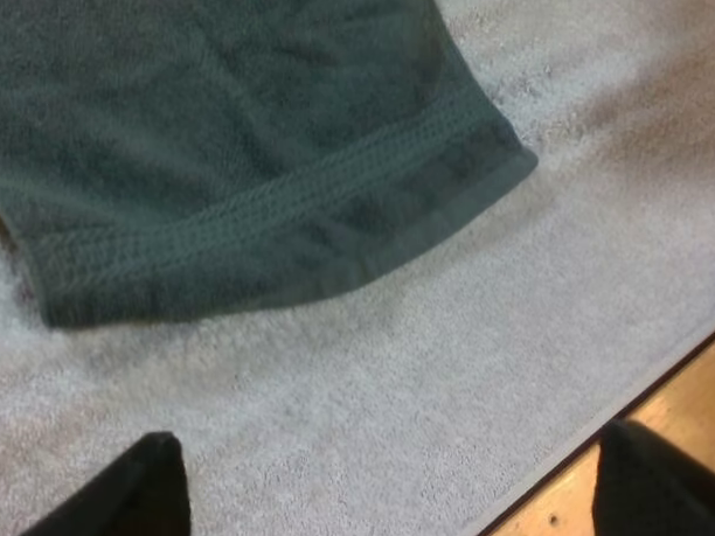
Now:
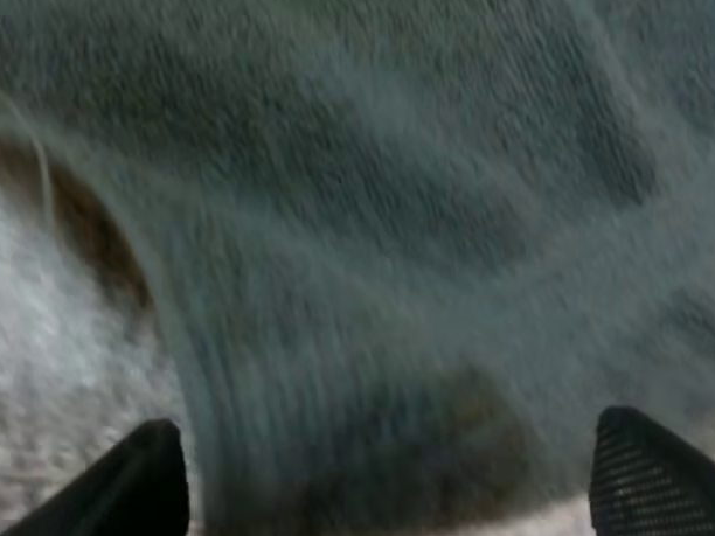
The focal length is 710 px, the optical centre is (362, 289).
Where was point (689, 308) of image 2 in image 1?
[308, 223]
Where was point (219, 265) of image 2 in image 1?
[46, 207]
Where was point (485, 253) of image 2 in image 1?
[184, 199]
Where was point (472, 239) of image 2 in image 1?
[176, 193]
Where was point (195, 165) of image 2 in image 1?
[32, 166]
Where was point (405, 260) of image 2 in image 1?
[141, 203]
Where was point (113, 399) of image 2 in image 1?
[0, 262]
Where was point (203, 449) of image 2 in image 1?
[43, 284]
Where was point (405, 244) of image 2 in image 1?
[140, 196]
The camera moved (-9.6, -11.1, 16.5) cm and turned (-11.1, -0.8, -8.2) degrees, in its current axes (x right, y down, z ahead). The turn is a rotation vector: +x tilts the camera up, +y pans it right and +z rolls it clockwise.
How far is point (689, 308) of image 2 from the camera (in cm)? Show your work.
In image 1: (308, 223)
Lens distortion: small
With the camera's turn undone = (308, 223) rotated by (11.1, 0.8, 8.2) degrees = (336, 74)
Disparity in x = 336 - 689 = -353 px
Pixels from centre = 336 - 362 = -26 px
Depth = (focal length * move right - pixels from centre * move ahead) / disparity = (710 * (-9.6) - (-26) * 16.5) / (-353) = (-6816 - (-429)) / (-353) = -6387 / (-353) = 18.1 cm
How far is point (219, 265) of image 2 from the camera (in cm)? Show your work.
In image 1: (46, 207)
Lens distortion: small
With the camera's turn undone = (46, 207) rotated by (11.1, 0.8, 8.2) degrees = (68, 18)
Disparity in y = 18 - 265 = -247 px
Pixels from centre = 18 - 289 = -271 px
Depth = (focal length * move down - pixels from centre * move ahead) / disparity = (710 * (-11.1) - (-271) * 16.5) / (-247) = (-7881 - (-4471.5)) / (-247) = -3409.5 / (-247) = 13.8 cm
